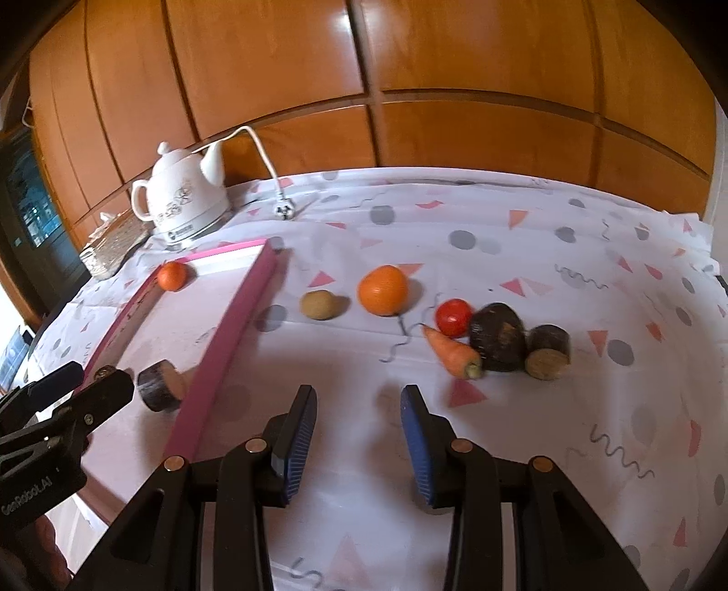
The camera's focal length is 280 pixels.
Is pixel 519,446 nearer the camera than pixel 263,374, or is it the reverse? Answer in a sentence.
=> I'd say pixel 519,446.
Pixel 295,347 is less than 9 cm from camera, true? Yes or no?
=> no
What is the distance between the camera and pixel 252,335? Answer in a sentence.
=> Pixel 252,335 sits about 22.4 cm away.
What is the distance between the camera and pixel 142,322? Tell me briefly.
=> 27.1 cm from the camera.
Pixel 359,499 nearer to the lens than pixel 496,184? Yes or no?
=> yes
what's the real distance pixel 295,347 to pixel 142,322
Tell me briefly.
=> About 22.7 cm, straight-line.
